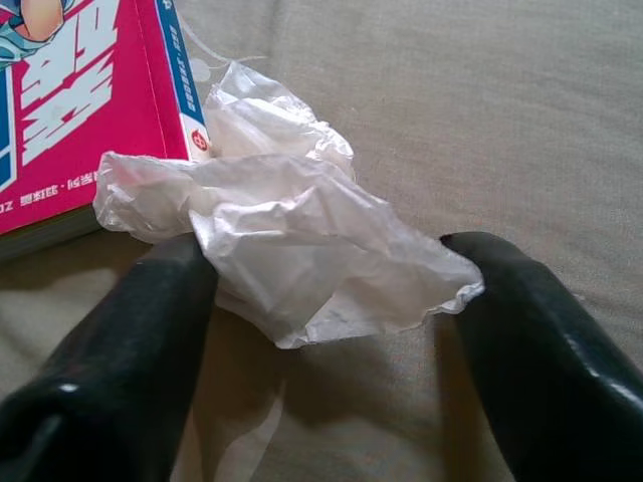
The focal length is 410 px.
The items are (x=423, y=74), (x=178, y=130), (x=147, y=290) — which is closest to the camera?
(x=147, y=290)

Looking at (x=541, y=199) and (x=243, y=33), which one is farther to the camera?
(x=243, y=33)

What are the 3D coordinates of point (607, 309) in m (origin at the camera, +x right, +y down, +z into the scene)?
(0.073, 0.018, 0.102)

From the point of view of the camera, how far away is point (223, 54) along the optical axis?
13.0cm

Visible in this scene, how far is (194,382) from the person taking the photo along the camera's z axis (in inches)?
3.18

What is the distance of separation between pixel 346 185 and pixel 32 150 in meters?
0.093

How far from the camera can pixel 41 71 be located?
12.2cm

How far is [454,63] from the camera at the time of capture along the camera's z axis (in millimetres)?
127

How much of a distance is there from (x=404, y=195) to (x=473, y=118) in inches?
1.30

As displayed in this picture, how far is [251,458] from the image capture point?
10.2 centimetres

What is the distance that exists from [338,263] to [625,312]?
7.8 centimetres

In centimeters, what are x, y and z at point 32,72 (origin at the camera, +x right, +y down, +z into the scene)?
(-8.8, -5.0, 12.2)

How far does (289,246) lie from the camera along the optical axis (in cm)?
8.1

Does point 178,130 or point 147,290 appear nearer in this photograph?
point 147,290

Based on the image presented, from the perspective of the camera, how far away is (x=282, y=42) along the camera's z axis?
0.132 metres

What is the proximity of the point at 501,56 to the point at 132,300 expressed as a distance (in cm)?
12.8

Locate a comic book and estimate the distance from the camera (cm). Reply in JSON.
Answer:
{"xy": [81, 110], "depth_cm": 11.6}

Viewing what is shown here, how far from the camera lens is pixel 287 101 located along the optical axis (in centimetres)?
11.5
